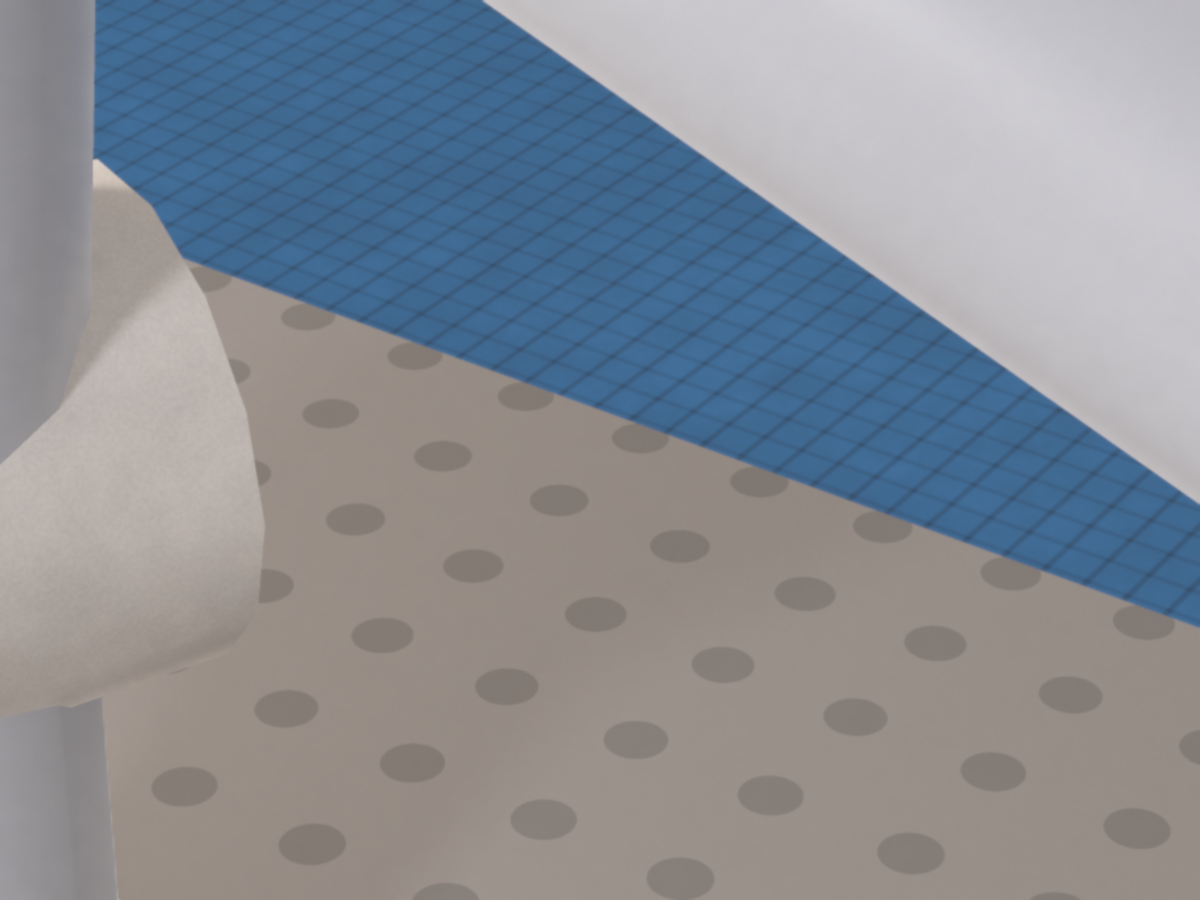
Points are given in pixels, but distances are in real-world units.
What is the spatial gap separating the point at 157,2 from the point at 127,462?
2304 millimetres

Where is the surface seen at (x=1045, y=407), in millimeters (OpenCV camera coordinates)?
(289, -28, 2427)

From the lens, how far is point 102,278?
688mm

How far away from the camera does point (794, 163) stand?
516 mm

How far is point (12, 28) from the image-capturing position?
0.61m

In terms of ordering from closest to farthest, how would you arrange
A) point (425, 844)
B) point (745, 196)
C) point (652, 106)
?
point (652, 106) → point (425, 844) → point (745, 196)

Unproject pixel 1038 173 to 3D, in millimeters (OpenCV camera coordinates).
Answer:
(58, -37, 498)

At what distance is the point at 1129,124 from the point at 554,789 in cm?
45.7

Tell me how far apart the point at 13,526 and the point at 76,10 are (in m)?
0.10

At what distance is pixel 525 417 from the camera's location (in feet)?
3.53

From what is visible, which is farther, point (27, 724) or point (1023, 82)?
point (27, 724)

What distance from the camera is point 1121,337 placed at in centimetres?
50.5

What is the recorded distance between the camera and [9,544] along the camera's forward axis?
0.67 m

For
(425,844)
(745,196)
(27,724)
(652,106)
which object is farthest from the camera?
(745,196)

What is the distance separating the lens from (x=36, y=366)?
2.176 feet

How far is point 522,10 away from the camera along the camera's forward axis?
0.53 meters

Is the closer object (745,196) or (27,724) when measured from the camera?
(27,724)

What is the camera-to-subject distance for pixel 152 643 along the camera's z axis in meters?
0.70

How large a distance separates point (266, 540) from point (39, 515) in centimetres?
34.6

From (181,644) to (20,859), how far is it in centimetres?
5.3

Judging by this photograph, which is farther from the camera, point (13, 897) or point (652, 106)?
point (13, 897)

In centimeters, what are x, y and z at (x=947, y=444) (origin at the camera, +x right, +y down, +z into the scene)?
(22.1, -0.4, 238.8)
